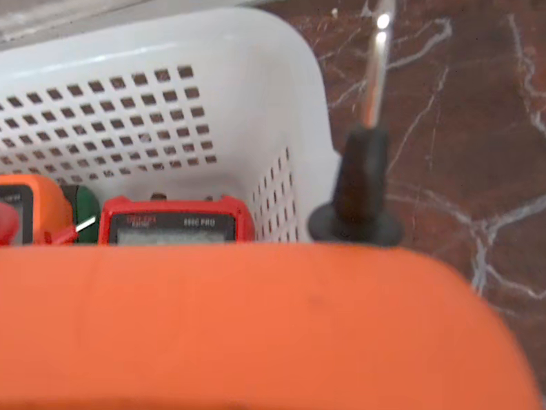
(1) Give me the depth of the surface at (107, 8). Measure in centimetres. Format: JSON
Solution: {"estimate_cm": 32.9}
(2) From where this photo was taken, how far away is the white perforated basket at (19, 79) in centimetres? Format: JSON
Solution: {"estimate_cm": 19.5}
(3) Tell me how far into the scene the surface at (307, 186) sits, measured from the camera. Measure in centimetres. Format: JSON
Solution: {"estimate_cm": 18.3}
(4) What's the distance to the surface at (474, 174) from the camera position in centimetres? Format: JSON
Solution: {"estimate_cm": 28.8}
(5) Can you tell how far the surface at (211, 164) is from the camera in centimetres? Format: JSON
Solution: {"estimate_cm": 27.2}
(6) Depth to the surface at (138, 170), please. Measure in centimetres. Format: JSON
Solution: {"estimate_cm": 26.8}
